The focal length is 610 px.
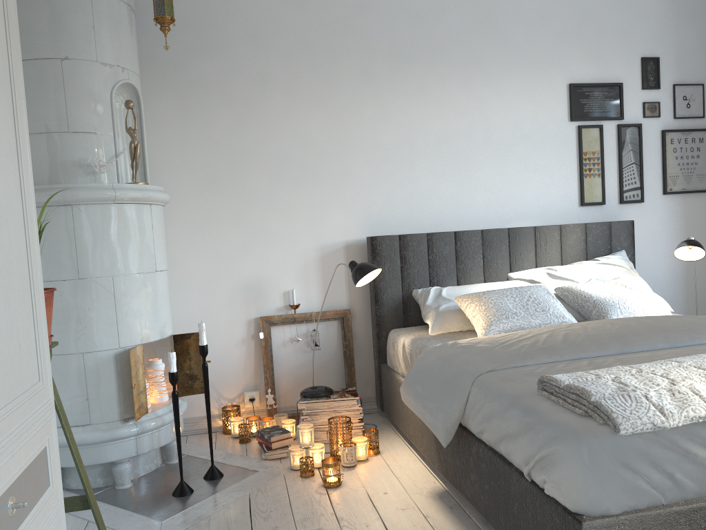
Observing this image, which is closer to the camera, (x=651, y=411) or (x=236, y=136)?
(x=651, y=411)

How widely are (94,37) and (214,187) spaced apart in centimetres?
101

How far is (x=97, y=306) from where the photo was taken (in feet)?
8.59

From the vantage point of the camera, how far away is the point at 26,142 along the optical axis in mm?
1100

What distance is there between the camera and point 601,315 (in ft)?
9.80

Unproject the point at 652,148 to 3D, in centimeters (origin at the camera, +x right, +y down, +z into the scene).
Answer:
(194, -83, 396)

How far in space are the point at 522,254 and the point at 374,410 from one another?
1.28 metres

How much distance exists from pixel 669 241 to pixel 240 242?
109 inches

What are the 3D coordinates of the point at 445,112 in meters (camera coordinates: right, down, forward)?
(0.55, -0.98, 3.67)

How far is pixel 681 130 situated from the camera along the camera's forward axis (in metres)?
3.97

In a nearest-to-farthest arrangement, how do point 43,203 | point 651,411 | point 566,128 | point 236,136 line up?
point 651,411
point 43,203
point 236,136
point 566,128

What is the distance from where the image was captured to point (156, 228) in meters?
2.85

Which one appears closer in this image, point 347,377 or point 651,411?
point 651,411

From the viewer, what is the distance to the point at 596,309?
3.02m

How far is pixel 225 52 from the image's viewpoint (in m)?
3.40

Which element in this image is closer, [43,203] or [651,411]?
[651,411]

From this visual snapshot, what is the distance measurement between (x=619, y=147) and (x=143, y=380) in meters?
3.15

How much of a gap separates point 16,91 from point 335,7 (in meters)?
2.77

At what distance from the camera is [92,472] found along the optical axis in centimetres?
272

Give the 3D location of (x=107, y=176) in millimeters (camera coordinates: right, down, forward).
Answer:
(-1078, -438, 2682)

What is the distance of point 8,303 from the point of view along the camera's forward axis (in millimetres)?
965

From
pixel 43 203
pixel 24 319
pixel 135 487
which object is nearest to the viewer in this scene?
pixel 24 319

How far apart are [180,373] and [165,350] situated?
13cm
